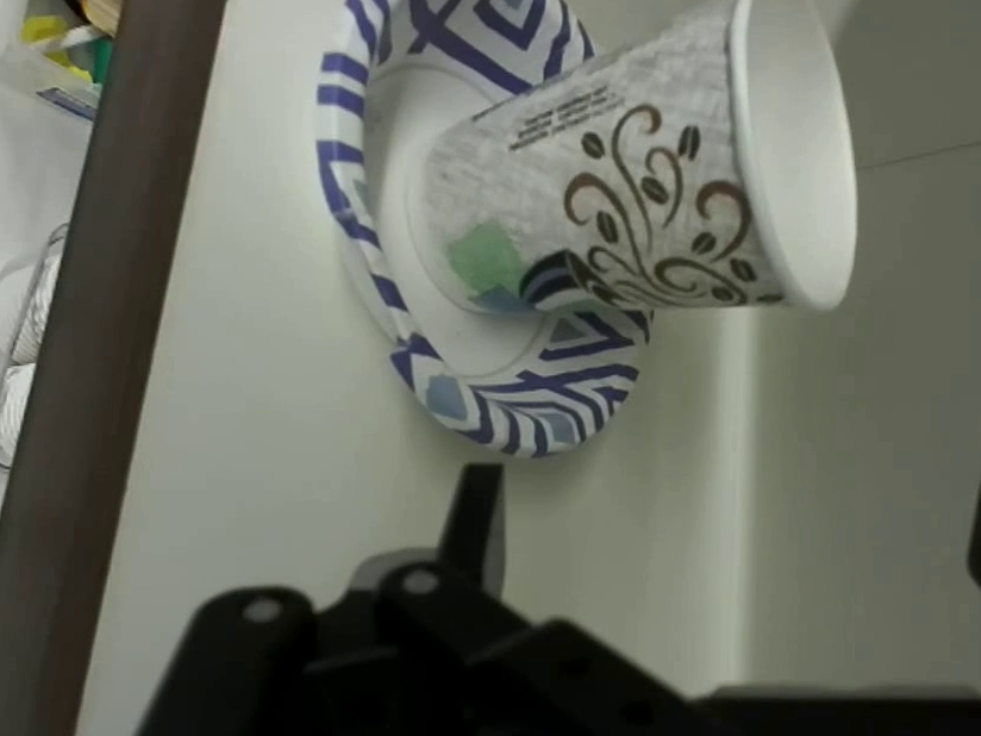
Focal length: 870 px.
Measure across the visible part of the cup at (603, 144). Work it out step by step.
Physical span ≈ 12.6 cm
Edge pixels: (432, 147), (849, 140)
Apparent span = √((849 − 432)² + (147 − 140)²) = 417 px
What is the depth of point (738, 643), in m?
0.434
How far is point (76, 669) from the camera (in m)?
0.181
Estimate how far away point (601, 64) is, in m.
0.235
